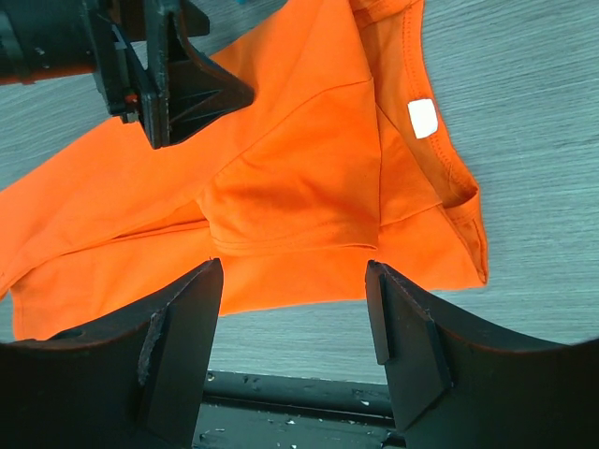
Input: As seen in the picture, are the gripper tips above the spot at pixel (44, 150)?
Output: No
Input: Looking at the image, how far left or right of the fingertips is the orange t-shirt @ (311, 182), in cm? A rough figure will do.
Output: 1 cm to the right
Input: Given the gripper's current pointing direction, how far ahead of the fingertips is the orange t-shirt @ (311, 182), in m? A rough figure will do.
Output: About 0.13 m
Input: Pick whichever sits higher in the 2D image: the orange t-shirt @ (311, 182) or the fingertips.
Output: The orange t-shirt @ (311, 182)
